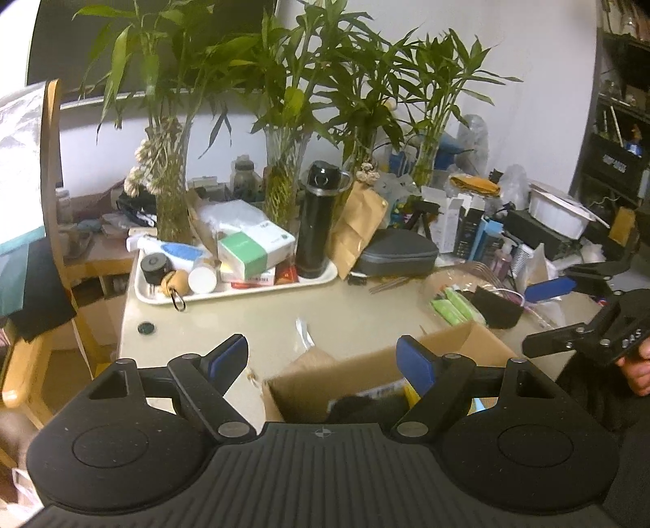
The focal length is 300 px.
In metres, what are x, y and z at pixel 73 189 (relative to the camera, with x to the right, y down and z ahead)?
(-0.984, -0.318, 0.851)

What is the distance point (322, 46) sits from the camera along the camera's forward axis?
0.483 m

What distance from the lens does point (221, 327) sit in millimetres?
489

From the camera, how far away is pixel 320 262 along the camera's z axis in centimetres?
65.1

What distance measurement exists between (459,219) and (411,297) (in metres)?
0.315

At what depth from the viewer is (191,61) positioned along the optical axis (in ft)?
1.352

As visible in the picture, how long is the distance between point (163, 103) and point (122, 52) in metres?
0.152

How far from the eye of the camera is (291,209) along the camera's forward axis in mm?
702

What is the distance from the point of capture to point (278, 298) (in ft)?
1.914

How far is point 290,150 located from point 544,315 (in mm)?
728

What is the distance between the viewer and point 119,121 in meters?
0.426

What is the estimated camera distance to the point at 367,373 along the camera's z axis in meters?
0.268

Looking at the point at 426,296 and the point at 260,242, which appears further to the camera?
the point at 426,296

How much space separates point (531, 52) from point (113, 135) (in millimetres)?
1929

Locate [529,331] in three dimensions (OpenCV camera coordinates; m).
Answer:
(0.494, 0.145, 0.582)

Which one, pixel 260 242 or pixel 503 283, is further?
pixel 503 283

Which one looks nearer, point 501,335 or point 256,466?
point 256,466
